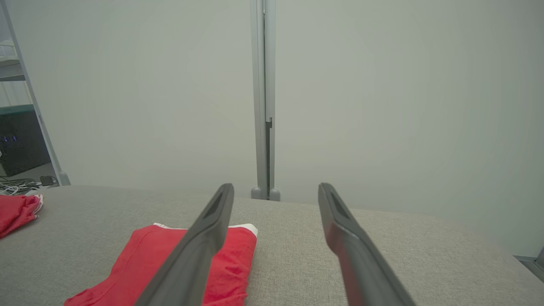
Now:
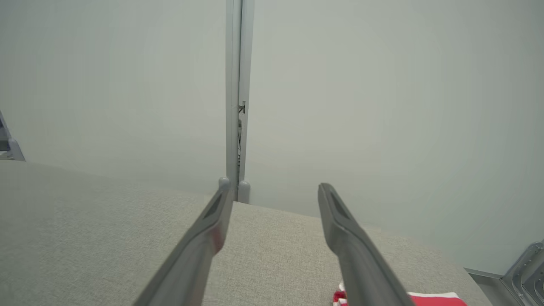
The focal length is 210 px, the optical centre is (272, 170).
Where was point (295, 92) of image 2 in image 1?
[315, 105]
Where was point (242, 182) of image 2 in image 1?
[272, 190]
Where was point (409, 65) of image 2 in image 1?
[414, 71]
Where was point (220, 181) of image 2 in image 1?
[252, 191]
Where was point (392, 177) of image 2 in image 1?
[412, 171]
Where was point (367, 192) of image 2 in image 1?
[391, 188]
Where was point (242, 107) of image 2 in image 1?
[269, 123]
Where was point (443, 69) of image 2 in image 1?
[445, 70]
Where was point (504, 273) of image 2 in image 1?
[537, 255]
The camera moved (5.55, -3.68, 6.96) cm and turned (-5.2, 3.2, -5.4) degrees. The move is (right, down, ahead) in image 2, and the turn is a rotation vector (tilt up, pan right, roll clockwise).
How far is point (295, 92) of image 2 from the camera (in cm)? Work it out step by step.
In image 1: (315, 105)
Lens distortion: small
With the camera's turn undone = (315, 105) rotated by (5.2, -3.2, 5.4) degrees = (311, 88)
Shift in x = 311 - 295 = 16 px
Pixels from centre = 311 - 272 = 39 px
Depth = (focal length * move right - pixels from centre * move ahead) / shift = (210 * 5.55 - 39 * 6.96) / 16 = (1165.5 - 271.44) / 16 = 894.06 / 16 = 55.9 cm
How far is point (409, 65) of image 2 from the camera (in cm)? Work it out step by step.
In image 1: (414, 71)
Lens distortion: small
With the camera's turn undone = (414, 71) rotated by (5.2, -3.2, 5.4) degrees = (413, 65)
Shift in x = 413 - 409 = 4 px, too small to triangulate
Depth by eye ~ 48.4 cm
